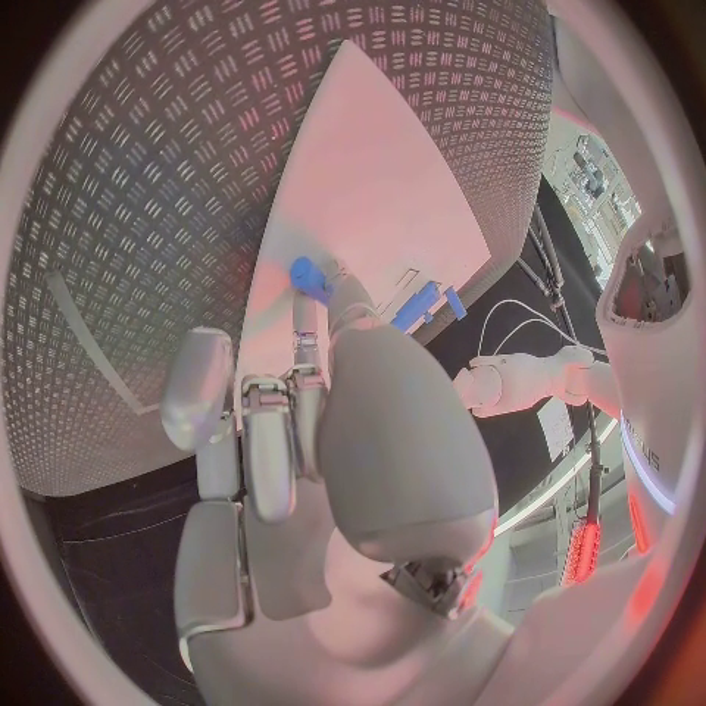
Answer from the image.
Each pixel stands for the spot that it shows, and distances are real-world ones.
Checking: how far is point (268, 181) from point (266, 269)? Tell me briefly. Roughly 3.8 centimeters in a straight line.
I'm checking: point (444, 305) further than 100 centimeters from the camera? nope
What's the z-distance of point (268, 181) from the camera? Tell me briefly. The depth is 6.7 centimeters.
Is point (419, 214) set back farther from the camera than point (287, 231)? yep
Please tell me the depth of point (322, 249) as seen from the camera. Tell me briefly. 10.7 centimeters or so.
